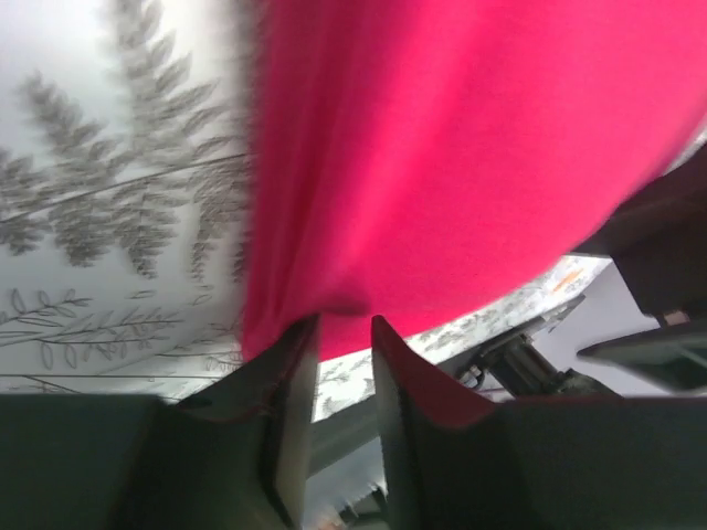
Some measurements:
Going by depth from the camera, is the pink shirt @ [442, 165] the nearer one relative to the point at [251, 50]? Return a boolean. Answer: false
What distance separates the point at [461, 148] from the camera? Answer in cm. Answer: 12 cm
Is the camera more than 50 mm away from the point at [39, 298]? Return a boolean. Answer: true
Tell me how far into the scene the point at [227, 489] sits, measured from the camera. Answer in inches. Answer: 2 in
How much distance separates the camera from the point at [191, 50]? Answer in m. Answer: 0.07 m
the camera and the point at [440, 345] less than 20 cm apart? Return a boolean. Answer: false
